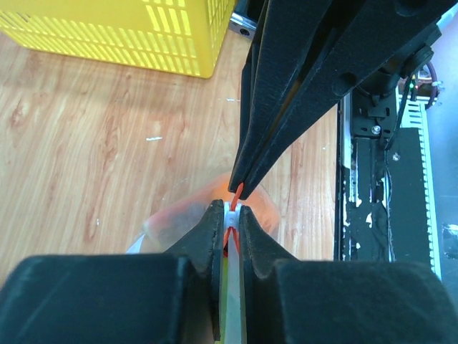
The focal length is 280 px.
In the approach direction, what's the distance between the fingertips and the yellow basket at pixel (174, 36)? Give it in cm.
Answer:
About 30.1 centimeters.
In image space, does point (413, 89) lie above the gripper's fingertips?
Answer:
Yes.
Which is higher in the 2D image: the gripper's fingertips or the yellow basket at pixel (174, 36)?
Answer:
In the 2D image, the yellow basket at pixel (174, 36) appears higher than the gripper's fingertips.
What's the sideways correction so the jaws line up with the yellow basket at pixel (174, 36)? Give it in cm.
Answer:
Close to 8.6 centimeters left.
